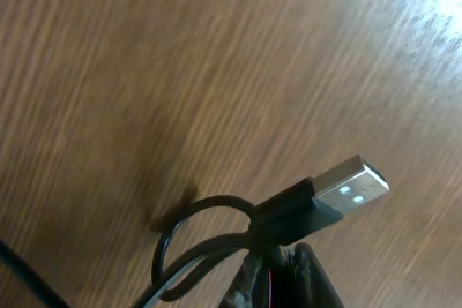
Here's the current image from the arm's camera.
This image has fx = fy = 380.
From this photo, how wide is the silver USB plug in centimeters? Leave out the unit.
1.4

